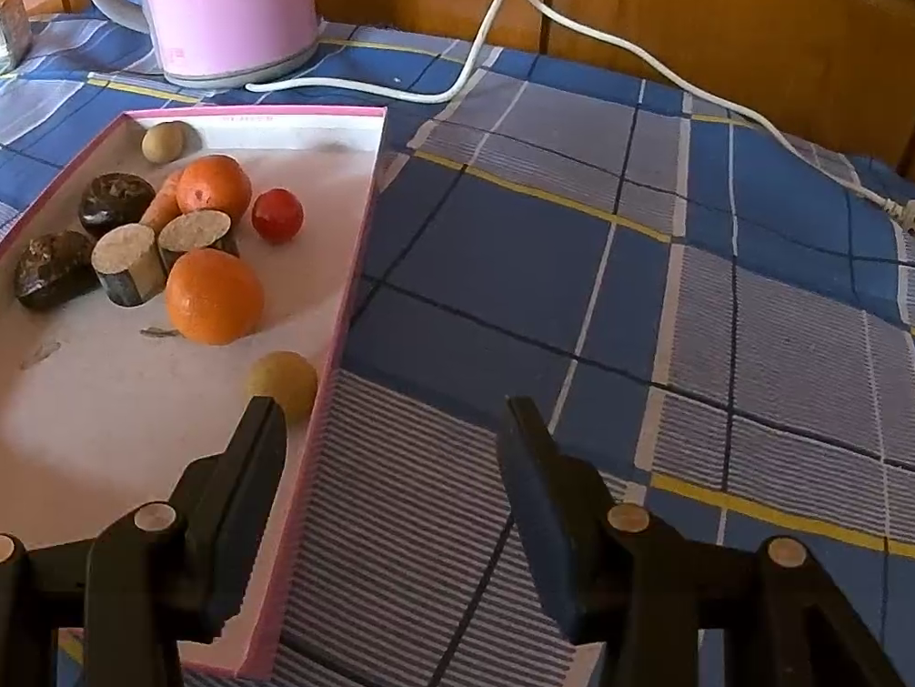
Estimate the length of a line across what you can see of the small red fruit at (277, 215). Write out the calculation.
Real span ≈ 2.7 cm
Endpoints: (258, 196), (296, 235)
Apparent span = sqrt((296 - 258)^2 + (235 - 196)^2) = 54 px
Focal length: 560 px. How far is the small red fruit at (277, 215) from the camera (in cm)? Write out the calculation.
Distance = focal length * real span / apparent span = 560 * 2.7 / 54 = 28.0 cm
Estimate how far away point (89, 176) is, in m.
0.310
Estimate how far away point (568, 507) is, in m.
0.078
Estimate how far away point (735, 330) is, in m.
0.239
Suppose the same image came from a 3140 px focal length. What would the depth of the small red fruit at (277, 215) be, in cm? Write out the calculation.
Distance = focal length * real span / apparent span = 3140 * 2.7 / 54 = 157.0 cm
